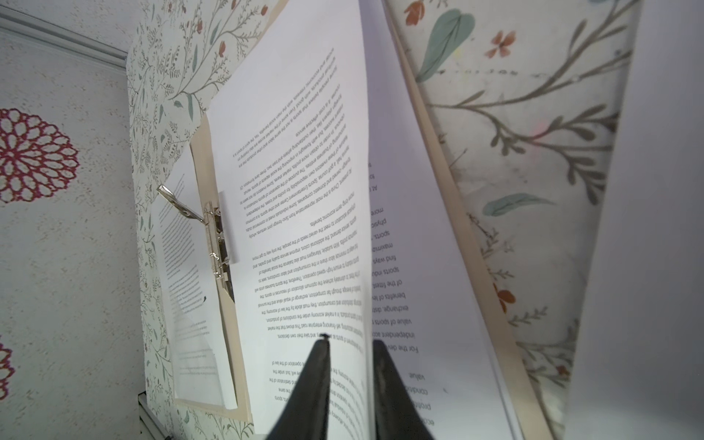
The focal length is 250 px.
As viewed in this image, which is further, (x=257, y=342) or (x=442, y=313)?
(x=257, y=342)

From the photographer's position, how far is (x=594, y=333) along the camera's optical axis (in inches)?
3.50

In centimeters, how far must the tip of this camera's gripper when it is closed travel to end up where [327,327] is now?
7.7

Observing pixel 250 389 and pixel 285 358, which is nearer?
pixel 285 358

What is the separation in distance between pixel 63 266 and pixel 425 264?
0.723 m

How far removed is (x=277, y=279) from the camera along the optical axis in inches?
7.96

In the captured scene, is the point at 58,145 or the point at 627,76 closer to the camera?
the point at 627,76

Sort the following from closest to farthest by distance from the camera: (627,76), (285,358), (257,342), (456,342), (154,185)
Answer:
(627,76) < (456,342) < (285,358) < (257,342) < (154,185)

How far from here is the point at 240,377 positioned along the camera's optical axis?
248mm

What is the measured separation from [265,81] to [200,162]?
5.81 inches

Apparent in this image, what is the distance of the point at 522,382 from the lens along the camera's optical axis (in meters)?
0.102

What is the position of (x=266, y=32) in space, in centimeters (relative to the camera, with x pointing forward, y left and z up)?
(20.6, 7.0, 14.2)

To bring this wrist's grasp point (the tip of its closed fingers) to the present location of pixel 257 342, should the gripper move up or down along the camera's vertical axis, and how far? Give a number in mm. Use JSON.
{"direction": "down", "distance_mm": 60}

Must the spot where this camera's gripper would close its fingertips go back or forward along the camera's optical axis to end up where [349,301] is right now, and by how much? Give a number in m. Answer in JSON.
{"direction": "forward", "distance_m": 0.060}

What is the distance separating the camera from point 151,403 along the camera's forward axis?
1.567ft

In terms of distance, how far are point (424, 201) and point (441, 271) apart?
0.033 meters

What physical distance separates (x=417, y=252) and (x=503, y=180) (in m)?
0.050

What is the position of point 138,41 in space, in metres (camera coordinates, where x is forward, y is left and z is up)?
(0.481, 0.415, 0.317)

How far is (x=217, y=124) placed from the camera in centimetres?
26.0

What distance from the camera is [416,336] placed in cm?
13.0

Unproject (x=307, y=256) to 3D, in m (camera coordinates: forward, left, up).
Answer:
(0.178, 0.031, -0.029)

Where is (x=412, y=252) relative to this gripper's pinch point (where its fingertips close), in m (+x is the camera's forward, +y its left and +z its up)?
(0.035, -0.034, 0.031)

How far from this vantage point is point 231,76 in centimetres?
24.4

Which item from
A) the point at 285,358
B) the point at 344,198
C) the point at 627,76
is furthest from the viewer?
the point at 285,358

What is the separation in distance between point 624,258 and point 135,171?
0.710 m

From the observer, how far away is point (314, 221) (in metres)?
0.172

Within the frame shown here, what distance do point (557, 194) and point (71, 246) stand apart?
778 millimetres
